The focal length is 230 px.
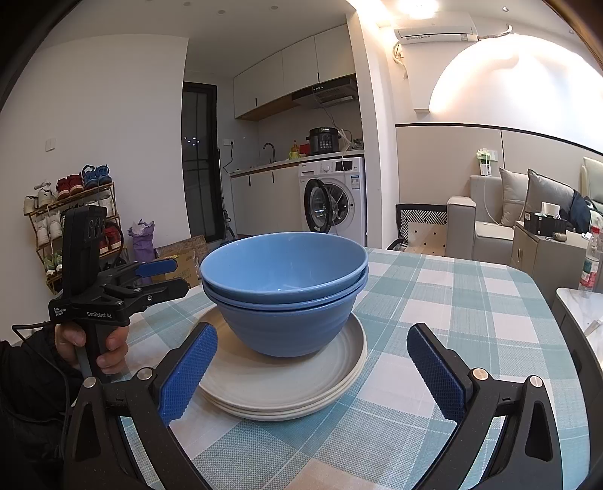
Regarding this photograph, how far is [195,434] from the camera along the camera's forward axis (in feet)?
0.460

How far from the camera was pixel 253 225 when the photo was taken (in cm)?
268.9

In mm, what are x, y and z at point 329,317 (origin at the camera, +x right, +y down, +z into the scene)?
(14, 46, 183)

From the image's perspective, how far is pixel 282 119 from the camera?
99.62 inches

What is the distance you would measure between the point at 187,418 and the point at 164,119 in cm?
209.1

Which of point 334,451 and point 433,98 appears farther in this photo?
point 433,98

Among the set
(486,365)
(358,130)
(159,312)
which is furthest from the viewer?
(358,130)

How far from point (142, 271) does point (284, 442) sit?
0.839ft

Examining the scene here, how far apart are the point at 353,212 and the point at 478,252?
1.005 m

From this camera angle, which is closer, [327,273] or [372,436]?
[372,436]

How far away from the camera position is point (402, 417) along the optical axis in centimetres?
15.8

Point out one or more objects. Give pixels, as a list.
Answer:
- shoe rack (58, 205)

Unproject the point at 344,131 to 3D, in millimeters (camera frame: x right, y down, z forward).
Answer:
(298, -1199, 1897)

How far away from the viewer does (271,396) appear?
18.2 centimetres

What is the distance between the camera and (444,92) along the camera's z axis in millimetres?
1433

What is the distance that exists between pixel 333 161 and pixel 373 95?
65.2cm

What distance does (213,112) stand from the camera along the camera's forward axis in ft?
7.382

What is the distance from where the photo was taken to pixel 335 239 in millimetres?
281
